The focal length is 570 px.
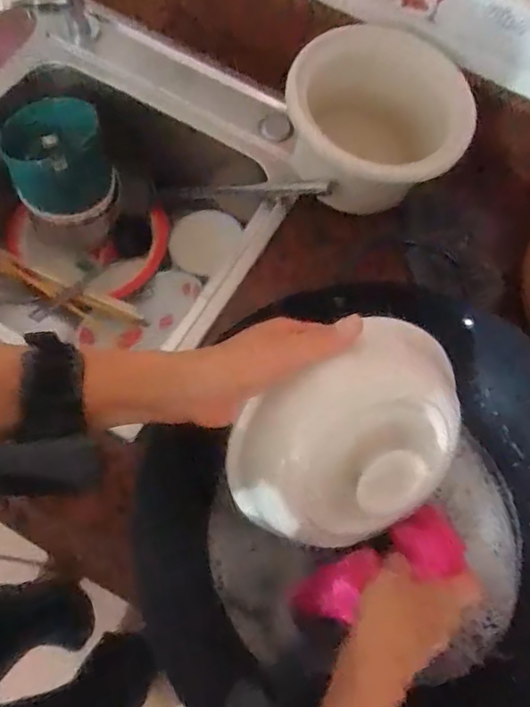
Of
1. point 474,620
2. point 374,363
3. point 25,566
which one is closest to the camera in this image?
point 374,363

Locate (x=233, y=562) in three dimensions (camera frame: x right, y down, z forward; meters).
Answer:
(-0.026, 0.170, 0.465)

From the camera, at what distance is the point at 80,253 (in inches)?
30.58

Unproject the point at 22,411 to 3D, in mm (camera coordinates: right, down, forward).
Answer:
(-148, 36, 344)

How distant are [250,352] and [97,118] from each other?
1.572ft

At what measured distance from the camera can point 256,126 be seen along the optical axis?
670 mm

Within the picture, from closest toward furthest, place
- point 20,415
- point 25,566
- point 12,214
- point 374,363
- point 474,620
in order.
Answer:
point 20,415
point 374,363
point 474,620
point 25,566
point 12,214

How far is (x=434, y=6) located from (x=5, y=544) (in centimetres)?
73.1

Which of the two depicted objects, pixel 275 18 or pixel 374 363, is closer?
pixel 374 363

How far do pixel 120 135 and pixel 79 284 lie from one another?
0.20 m

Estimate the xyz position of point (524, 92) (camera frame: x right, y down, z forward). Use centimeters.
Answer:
(26.4, -26.7, 59.8)

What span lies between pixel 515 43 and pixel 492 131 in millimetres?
89

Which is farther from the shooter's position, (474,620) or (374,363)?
(474,620)

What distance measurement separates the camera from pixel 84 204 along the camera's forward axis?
2.448 ft

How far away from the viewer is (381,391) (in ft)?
1.31

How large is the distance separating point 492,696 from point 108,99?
0.72 meters

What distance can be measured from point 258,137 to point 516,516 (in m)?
0.47

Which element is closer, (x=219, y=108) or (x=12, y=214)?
(x=219, y=108)

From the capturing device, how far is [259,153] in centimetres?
64.8

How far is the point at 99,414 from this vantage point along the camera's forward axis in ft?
1.20

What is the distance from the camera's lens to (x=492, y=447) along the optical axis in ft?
1.68

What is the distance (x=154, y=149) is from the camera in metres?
0.73

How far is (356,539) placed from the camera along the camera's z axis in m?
0.44
